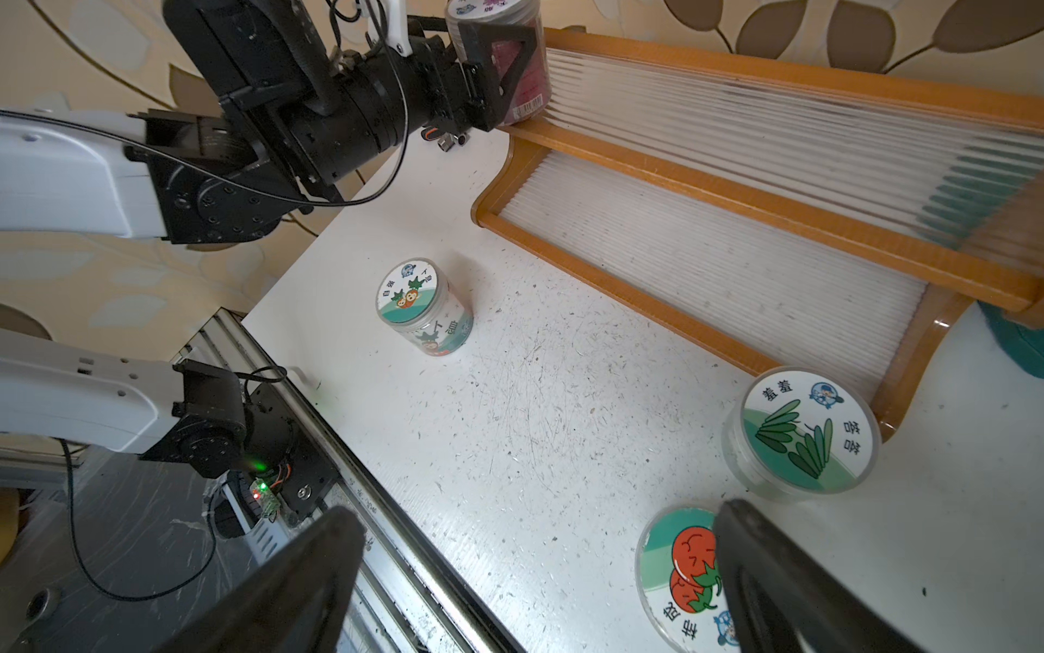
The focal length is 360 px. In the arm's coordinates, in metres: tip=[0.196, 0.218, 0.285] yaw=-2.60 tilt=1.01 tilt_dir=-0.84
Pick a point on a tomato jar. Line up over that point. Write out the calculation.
Tomato jar: pixel (422, 309)
Spot straight below the gripper: (617, 539)
Offset right in the picture ≈ -0.179 m
Offset up in the picture ≈ 0.200 m
Picture right, in the arm's axes = (cos(yaw), sin(yaw)) = (cos(-2.60), sin(-2.60)) = (-0.857, -0.516)
Picture up, in the arm's axes = (-sin(yaw), cos(yaw)) = (0.516, -0.857)
Move = offset right * picture right + offset up * picture up = -0.179 * (-0.857, -0.516) + 0.200 * (0.516, -0.857) = (0.257, -0.079) m
Goal = tip + move = (0.196, 0.218) + (0.257, -0.079) = (0.453, 0.139) m
Length of the move = sqrt(0.257^2 + (-0.079)^2) = 0.269 m
Lined up to begin with (within 0.02 m)? 0.269 >= 0.02, so no
